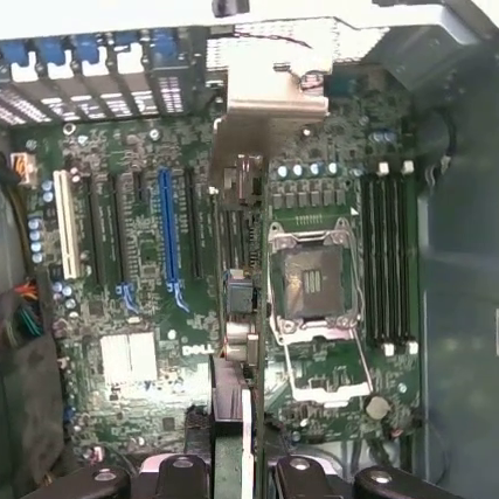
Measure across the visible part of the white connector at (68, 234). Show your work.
Physical span ≈ 8.4 cm
Endpoints: (61, 171), (73, 278)
Span in the image = √((73 - 61)² + (278 - 171)²) = 108 px
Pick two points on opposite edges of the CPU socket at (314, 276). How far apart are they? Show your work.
Physical span ≈ 8.7 cm
Endpoints: (312, 232), (317, 337)
Span in the image = √((317 - 312)² + (337 - 232)²) = 105 px
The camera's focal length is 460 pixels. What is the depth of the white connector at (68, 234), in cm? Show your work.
Depth = focal length × physical span / span in the image = 460 × 8.4 / 108 = 35.8 cm
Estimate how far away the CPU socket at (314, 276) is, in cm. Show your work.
Depth = focal length × physical span / span in the image = 460 × 8.7 / 105 = 38.1 cm
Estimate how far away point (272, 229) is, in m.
0.382
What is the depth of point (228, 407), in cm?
13.5
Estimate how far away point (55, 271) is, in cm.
37.8
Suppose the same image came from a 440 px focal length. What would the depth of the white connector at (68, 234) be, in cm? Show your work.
Depth = focal length × physical span / span in the image = 440 × 8.4 / 108 = 34.2 cm
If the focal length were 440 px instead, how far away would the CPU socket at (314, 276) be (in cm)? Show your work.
Depth = focal length × physical span / span in the image = 440 × 8.7 / 105 = 36.5 cm
